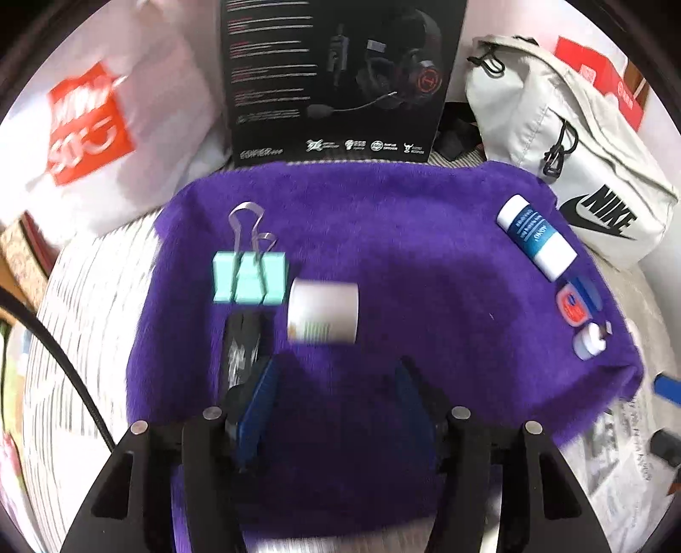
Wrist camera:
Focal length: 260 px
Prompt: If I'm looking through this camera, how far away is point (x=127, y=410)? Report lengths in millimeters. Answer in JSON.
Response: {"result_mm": 78}

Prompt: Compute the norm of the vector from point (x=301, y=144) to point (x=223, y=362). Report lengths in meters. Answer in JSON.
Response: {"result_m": 0.206}

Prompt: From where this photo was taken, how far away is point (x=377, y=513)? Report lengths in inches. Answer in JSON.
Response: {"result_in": 3.5}

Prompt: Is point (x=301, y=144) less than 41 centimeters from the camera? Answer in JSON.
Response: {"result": true}

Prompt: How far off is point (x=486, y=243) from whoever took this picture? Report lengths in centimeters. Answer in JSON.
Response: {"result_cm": 18.4}

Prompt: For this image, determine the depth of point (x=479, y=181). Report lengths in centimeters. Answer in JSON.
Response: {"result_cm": 18.8}

